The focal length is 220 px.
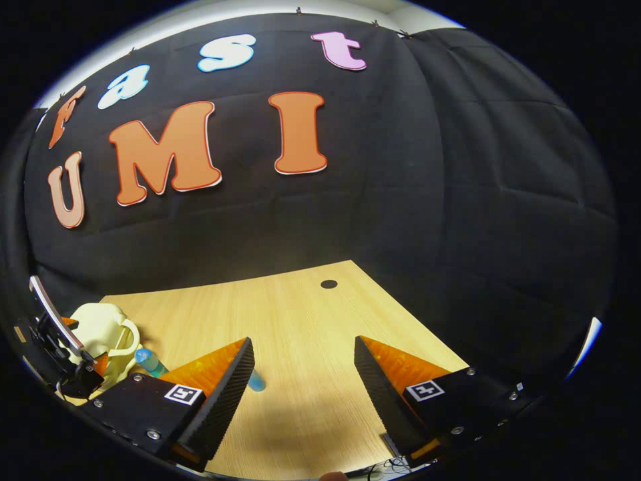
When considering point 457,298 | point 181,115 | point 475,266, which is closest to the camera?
point 181,115

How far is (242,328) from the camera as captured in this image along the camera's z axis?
0.455 metres

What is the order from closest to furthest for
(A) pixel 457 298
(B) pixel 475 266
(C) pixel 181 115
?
(C) pixel 181 115 < (B) pixel 475 266 < (A) pixel 457 298

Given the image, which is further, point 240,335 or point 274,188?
point 274,188

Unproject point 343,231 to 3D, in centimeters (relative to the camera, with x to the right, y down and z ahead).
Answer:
(7.8, -3.4, 71.6)

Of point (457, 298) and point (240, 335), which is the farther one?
point (457, 298)

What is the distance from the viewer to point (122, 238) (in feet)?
1.535

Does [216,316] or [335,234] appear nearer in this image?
[216,316]

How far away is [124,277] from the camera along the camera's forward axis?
20.37 inches

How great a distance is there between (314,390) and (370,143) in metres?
0.744

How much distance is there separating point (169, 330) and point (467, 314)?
2.984 feet

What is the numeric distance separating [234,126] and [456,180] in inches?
26.11

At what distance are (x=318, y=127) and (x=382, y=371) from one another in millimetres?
636

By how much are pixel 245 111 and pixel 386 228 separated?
0.639 m

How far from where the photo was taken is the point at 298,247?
689mm

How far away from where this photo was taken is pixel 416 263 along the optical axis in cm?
72.4

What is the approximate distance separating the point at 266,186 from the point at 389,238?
491 mm

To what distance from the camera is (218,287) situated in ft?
2.085

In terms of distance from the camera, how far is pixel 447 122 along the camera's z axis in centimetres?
49.2

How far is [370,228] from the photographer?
74.4 centimetres

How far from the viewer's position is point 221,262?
626 millimetres

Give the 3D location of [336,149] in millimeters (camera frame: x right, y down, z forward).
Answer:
(53, -309, 587)

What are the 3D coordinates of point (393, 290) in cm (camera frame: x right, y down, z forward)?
(31.2, 23.7, 84.3)
